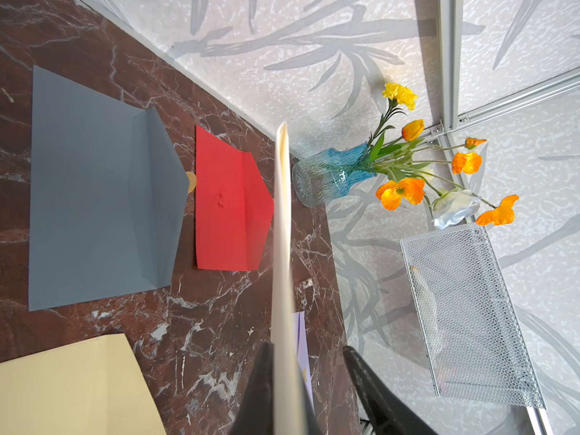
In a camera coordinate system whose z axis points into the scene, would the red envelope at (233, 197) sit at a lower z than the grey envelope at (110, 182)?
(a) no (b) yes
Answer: (a) no
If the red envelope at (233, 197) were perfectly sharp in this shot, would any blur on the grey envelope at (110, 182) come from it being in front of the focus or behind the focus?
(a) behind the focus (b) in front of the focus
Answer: (b) in front of the focus
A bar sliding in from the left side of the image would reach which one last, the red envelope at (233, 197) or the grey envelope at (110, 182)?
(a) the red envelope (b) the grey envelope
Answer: (a) the red envelope
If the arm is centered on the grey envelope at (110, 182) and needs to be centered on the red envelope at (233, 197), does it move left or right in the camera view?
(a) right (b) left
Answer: (a) right
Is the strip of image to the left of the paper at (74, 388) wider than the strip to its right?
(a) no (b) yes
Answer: (a) no
